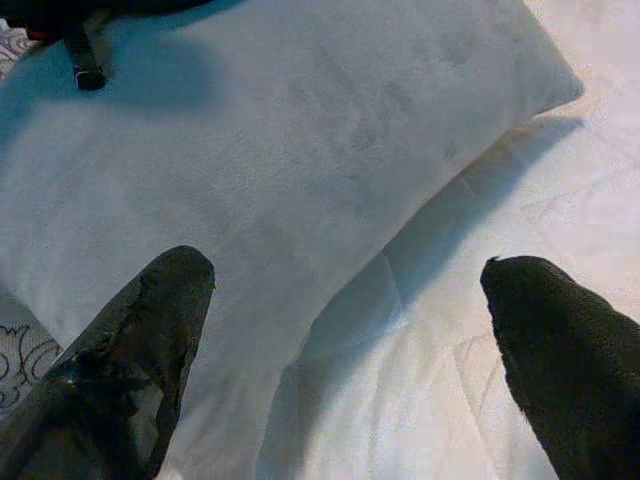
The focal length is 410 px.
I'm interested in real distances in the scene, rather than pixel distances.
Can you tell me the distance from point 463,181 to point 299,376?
22.0cm

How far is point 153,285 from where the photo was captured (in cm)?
7.9

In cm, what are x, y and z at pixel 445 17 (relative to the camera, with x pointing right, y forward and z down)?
(8.1, 26.4, -14.4)

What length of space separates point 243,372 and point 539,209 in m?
0.241

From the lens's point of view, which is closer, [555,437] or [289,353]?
[555,437]

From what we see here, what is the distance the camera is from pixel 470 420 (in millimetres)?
219

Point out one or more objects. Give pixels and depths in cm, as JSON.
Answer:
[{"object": "pillow", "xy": [300, 129], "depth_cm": 22.1}]

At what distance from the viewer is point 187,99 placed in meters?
0.206

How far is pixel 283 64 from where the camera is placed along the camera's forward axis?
225 millimetres

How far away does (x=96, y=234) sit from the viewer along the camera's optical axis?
188mm

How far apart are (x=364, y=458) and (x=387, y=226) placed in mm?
139

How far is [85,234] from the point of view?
18.8 centimetres

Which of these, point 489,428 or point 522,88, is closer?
point 489,428

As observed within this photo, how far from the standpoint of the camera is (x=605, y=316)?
0.230 ft

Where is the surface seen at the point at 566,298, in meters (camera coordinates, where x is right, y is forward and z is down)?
(0.046, 0.077, 0.012)

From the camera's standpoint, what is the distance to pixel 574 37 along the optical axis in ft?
1.544

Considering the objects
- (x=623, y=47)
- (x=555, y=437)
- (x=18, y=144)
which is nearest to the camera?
(x=555, y=437)
